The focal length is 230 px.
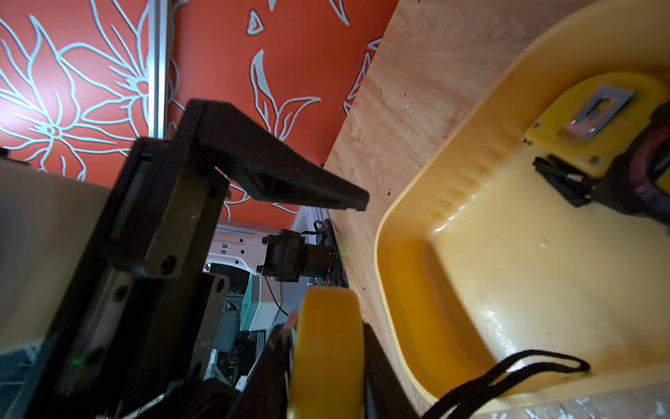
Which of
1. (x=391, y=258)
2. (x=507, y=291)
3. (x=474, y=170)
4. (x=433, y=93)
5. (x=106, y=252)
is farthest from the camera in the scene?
(x=433, y=93)

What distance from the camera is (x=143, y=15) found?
0.448m

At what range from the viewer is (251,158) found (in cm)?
10.6

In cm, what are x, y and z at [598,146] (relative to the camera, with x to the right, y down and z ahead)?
(16.9, -3.4, 14.6)

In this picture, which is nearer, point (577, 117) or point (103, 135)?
point (577, 117)

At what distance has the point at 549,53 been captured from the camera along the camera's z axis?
153 millimetres

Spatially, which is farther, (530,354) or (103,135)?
(103,135)

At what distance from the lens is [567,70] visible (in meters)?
0.158

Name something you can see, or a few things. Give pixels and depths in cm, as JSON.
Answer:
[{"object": "yellow tape measure", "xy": [328, 327], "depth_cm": 7.5}, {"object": "storage box", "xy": [384, 254], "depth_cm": 25.8}]

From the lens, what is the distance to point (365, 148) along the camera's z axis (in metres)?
0.473

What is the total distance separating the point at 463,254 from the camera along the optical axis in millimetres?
234

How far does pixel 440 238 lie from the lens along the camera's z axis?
0.857ft

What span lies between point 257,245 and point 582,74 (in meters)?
0.406

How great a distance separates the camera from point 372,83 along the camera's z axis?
505 mm

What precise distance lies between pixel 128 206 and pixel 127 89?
606 mm

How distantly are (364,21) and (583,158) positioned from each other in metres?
0.523

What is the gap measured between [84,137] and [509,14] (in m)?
0.826

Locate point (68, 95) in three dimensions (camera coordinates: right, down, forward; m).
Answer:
(-0.557, -0.216, 0.502)
